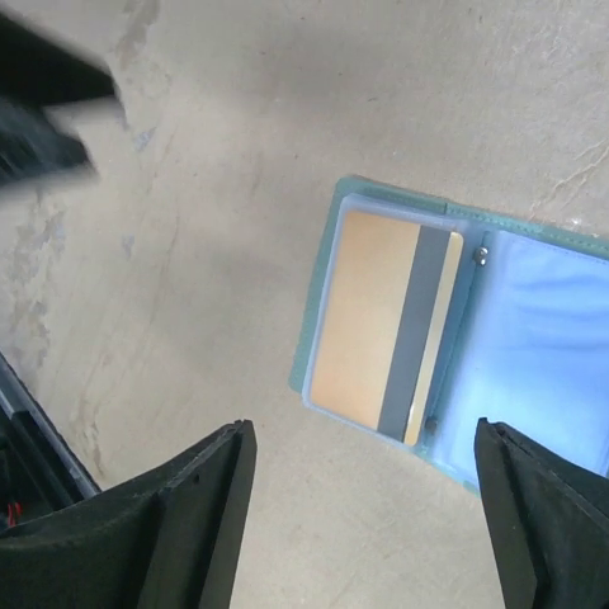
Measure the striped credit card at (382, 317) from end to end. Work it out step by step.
True size: about 8.4 cm
Endpoints: (359, 423), (405, 221)
Size in pixels = sqrt((405 - 359)^2 + (423 - 221)^2) = 207 px
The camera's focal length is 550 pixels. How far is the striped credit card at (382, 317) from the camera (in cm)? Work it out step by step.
Distance = focal length * true size / size in pixels = 550 * 8.4 / 207 = 22.3 cm
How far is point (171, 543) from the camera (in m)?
0.08
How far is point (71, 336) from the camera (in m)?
0.43
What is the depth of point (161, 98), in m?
0.35
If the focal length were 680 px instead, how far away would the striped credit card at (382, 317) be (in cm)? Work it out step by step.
Distance = focal length * true size / size in pixels = 680 * 8.4 / 207 = 27.6 cm
